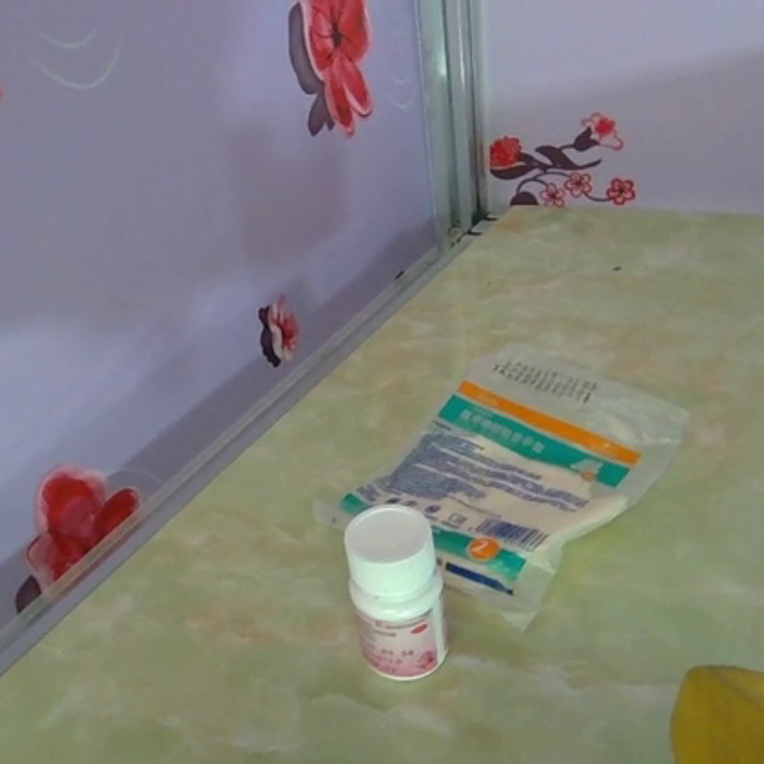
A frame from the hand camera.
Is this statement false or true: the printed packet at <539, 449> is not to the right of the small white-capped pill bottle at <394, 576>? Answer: false
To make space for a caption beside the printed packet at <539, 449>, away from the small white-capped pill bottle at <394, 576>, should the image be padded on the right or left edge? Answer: right
